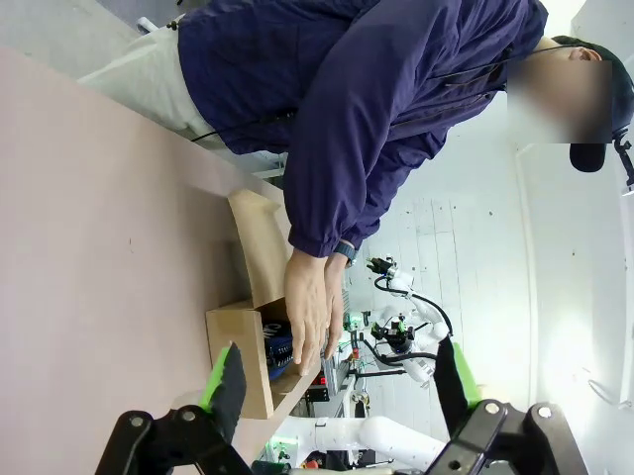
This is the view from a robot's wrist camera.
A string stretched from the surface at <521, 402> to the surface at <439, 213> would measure 228 centimeters.
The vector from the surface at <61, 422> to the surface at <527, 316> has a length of 386 centimeters.
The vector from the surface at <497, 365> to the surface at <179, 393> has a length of 367 centimeters.
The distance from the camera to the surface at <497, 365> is 327 centimeters.
